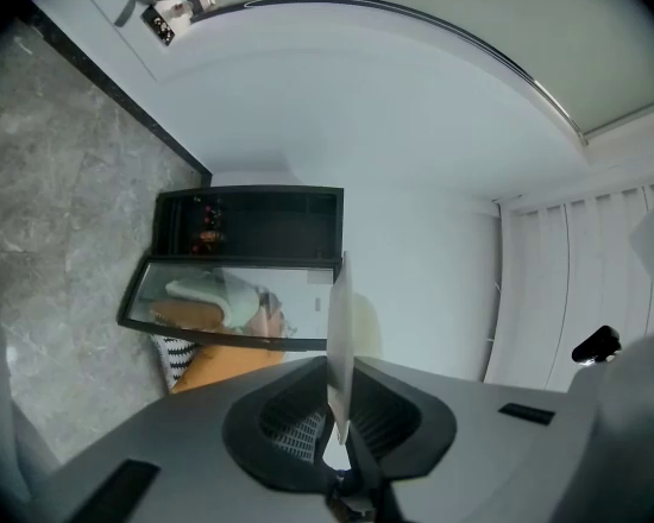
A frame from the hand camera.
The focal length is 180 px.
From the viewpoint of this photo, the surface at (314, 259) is 0.72 meters away.
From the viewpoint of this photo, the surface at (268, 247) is 1.05 meters away.
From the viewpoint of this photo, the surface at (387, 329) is 1.26 meters away.
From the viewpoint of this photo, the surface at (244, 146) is 0.85 meters away.
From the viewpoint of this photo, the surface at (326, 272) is 0.72 meters away.
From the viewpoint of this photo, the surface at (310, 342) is 0.56 meters away.
